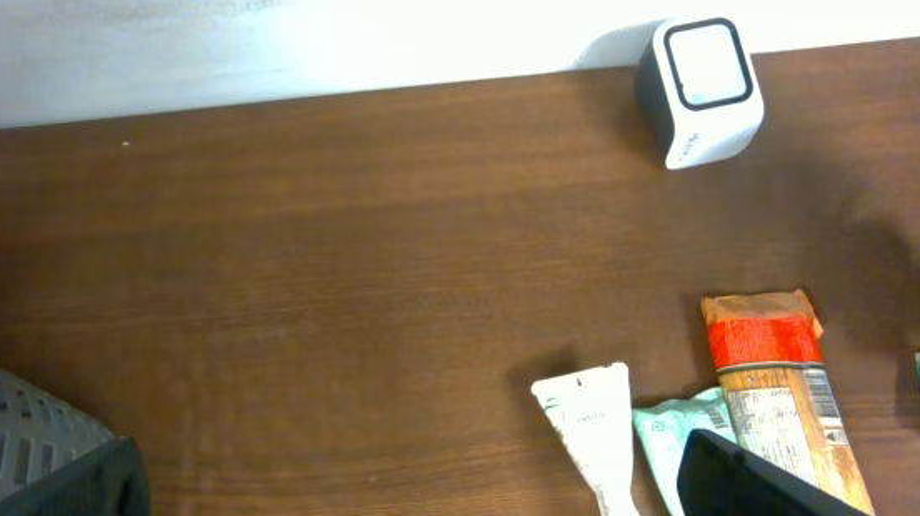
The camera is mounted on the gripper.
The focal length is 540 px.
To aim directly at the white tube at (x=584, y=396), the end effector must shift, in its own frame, down.
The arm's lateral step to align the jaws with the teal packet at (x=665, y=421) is 7.8 inches right.
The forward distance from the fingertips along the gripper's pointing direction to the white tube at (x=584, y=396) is 10.9 inches.
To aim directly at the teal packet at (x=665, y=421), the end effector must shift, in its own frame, down.
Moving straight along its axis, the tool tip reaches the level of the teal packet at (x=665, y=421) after 10.4 inches.
